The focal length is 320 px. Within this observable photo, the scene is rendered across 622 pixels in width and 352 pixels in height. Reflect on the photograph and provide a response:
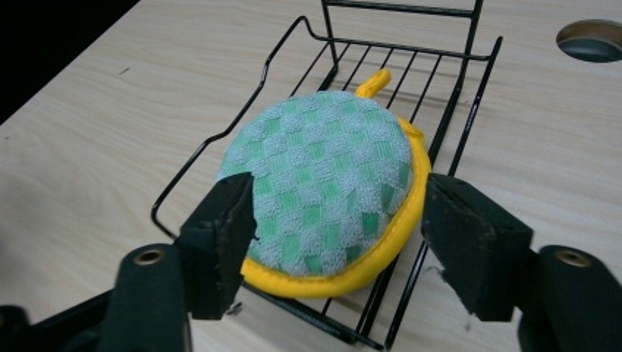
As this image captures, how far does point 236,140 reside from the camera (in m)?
0.181

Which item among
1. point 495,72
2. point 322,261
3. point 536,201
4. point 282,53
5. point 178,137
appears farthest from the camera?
point 282,53

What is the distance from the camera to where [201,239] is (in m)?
0.068

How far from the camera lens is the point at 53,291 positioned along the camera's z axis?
237 millimetres

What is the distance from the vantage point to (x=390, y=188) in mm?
146

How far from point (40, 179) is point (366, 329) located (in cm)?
33.4

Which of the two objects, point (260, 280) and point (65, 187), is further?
point (65, 187)

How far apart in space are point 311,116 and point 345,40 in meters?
0.117

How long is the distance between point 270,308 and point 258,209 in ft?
0.246

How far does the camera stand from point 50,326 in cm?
5.8

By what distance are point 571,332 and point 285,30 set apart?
1.147 feet

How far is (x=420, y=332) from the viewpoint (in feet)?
0.549

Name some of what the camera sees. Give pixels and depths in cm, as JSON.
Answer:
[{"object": "sponge", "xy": [323, 182], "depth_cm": 15.1}, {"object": "rack", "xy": [449, 110], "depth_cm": 23.5}]

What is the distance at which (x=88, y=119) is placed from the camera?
34.2cm

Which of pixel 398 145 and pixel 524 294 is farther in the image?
pixel 398 145

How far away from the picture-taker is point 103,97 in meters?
0.357

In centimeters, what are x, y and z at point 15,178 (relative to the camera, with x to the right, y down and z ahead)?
(-29.8, 0.1, 32.0)

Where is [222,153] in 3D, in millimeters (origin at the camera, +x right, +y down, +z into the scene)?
(-74, -20, 269)
